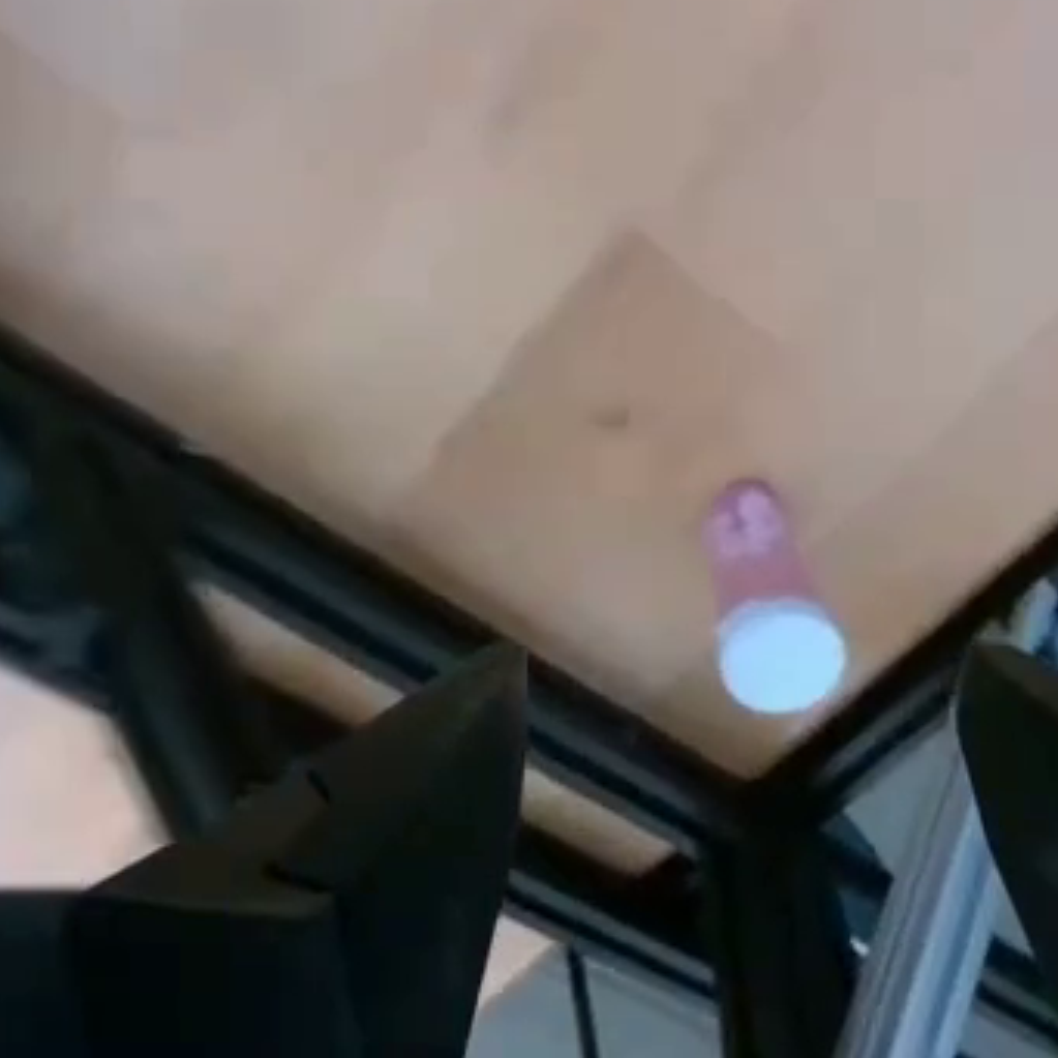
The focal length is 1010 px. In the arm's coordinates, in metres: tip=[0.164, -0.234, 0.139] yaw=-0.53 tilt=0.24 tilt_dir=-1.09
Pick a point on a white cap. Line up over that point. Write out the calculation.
White cap: at (783, 646)
Spot straight below the gripper: (548, 315)
Error right in the picture ≈ 0.041 m
Error up in the picture ≈ -0.057 m
Picture right, in the arm's axes = (cos(yaw), sin(yaw)) = (cos(-0.53), sin(-0.53)) = (0.863, -0.506)
Picture up, in the arm's axes = (-sin(yaw), cos(yaw)) = (0.506, 0.863)
Move = error right × picture right + error up × picture up = 0.041 × (0.863, -0.506) + (-0.057) × (0.506, 0.863) = (0.007, -0.070) m
New position = tip + move = (0.164, -0.234) + (0.007, -0.070) = (0.171, -0.304) m
Length of the move = √(0.007² + (-0.070)²) = 0.070 m
Lined up to begin with (within 0.02 m)? 0.070 ≥ 0.02, so no
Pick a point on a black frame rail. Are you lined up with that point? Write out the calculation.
Black frame rail: at (44, 566)
Spot straight below the gripper: (548, 315)
Error right in the picture ≈ -0.111 m
Error up in the picture ≈ -0.036 m
Picture right, in the arm's axes = (cos(yaw), sin(yaw)) = (cos(-0.53), sin(-0.53)) = (0.863, -0.506)
Picture up, in the arm's axes = (-sin(yaw), cos(yaw)) = (0.506, 0.863)
Move = error right × picture right + error up × picture up = -0.111 × (0.863, -0.506) + (-0.036) × (0.506, 0.863) = (-0.114, 0.025) m
New position = tip + move = (0.164, -0.234) + (-0.114, 0.025) = (0.050, -0.209) m
Length of the move = √((-0.114)² + 0.025²) = 0.117 m
Lined up (within 0.02 m)? 0.117 ≥ 0.02, so no
